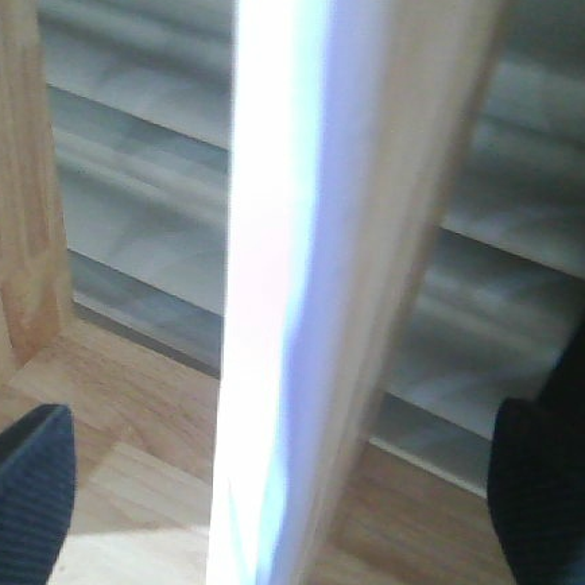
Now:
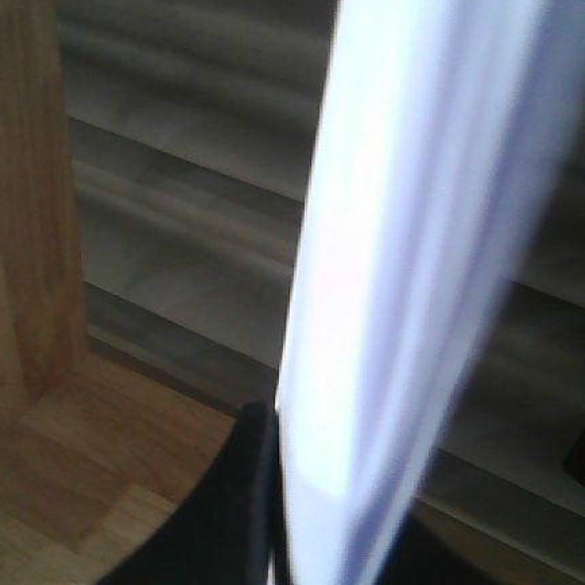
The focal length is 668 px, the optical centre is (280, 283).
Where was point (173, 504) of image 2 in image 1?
[157, 460]
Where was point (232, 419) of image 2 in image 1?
[214, 380]
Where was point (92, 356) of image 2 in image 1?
[78, 321]
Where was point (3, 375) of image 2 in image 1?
out of view
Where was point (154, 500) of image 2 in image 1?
[139, 456]
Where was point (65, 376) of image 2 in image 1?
[51, 341]
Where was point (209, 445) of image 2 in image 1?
[193, 405]
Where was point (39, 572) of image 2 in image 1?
hidden
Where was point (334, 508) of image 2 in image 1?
moved
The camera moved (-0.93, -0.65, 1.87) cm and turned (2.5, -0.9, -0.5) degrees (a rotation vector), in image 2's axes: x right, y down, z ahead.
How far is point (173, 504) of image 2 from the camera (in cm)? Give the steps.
Same point in image 1: (157, 460)
Lens distortion: small
Corrected for the turn = (157, 460) rotated by (-2.5, 0.9, 0.5) degrees = (165, 490)
Disparity in y = 490 - 504 = -14 px
Pixels from centre = 490 - 283 = 207 px
Depth = (focal length * move down - pixels from centre * move ahead) / disparity = (668 * (-0.65) - 207 * 1.87) / (-14) = (-434.2 - 387.09) / (-14) = -821.29 / (-14) = 58.7 cm
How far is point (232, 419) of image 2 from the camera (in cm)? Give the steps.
Same point in image 1: (214, 380)
Lens distortion: small
Corrected for the turn = (214, 380) rotated by (-2.5, 0.9, 0.5) degrees = (223, 409)
Disparity in y = 409 - 419 = -10 px
Pixels from centre = 409 - 283 = 126 px
Depth = (focal length * move down - pixels from centre * move ahead) / disparity = (668 * (-0.65) - 126 * 1.87) / (-10) = (-434.2 - 235.62) / (-10) = -669.82 / (-10) = 67.0 cm
